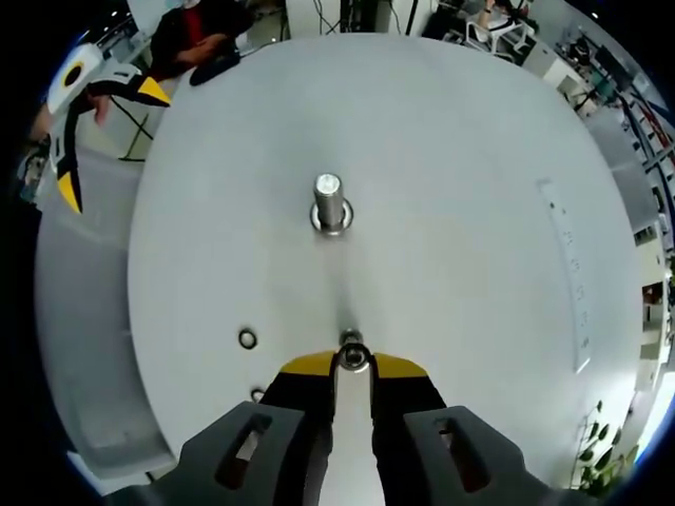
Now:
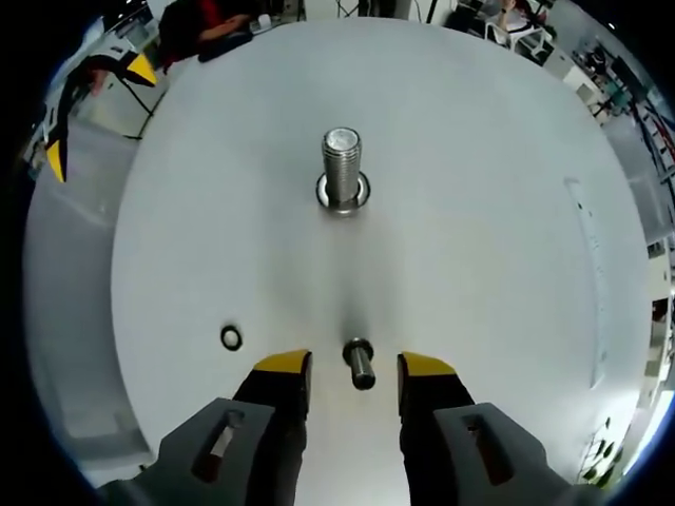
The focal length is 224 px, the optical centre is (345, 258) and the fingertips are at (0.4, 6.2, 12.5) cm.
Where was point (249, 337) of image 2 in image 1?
[263, 338]
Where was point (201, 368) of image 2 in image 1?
[222, 367]
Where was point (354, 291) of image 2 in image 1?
[346, 299]
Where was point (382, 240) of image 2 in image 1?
[366, 255]
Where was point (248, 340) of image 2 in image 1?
[262, 340]
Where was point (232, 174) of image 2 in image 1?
[235, 199]
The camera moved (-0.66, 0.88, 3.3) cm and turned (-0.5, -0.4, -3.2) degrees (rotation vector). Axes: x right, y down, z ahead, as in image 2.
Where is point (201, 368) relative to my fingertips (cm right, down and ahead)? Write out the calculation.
Match in image 1: (222, 367)
Lens distortion: too large to triangulate
Depth by eye ≈ 13.8 cm
Right of the camera ≈ -11.6 cm
Down from the camera ≈ 8.9 cm
From the fingertips = (right, down, depth) - fingertips = (-11.6, 8.9, 13.8) - (0.4, 6.2, 12.5) = (-12.0, 2.7, 1.3) cm
If I closed now, would that point be between the fingertips? no
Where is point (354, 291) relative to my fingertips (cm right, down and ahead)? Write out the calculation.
Match in image 1: (346, 299)
Lens distortion: small
With the camera's turn undone = (346, 299) rotated by (0.5, 0.4, 3.2) degrees = (345, 297)
Parallax in x = 345 - 354 = -9 px, too small to triangulate
Depth by eye ≈ 15.1 cm
Right of the camera = (x - centre x) · depth / focal length = (354 - 345) · 15.1 / 224 = 0.6 cm
Down from the camera = (y - centre y) · depth / focal length = (291 - 258) · 15.1 / 224 = 2.2 cm
From the fingertips = (right, down, depth) - fingertips = (0.6, 2.2, 15.1) - (0.4, 6.2, 12.5) = (0.2, -4.0, 2.6) cm
If I closed now, would that point be between the fingertips? no
